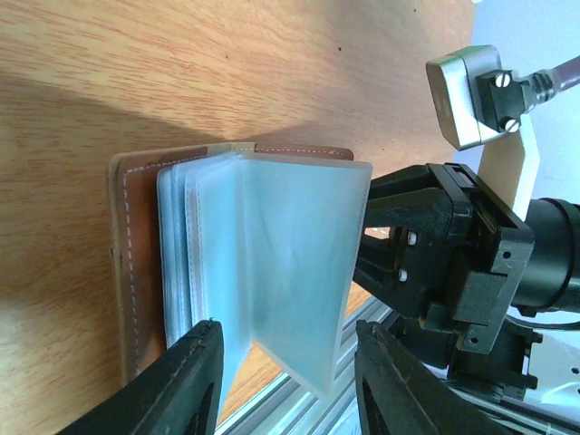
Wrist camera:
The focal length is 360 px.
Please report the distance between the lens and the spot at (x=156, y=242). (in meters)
0.118 m
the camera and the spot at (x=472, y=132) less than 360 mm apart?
yes
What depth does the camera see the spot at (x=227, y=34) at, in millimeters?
147 mm
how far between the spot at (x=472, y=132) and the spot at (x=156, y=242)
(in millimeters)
139 mm
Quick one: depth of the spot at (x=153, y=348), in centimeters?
12.5 cm
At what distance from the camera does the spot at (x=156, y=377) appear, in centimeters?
6.4 cm
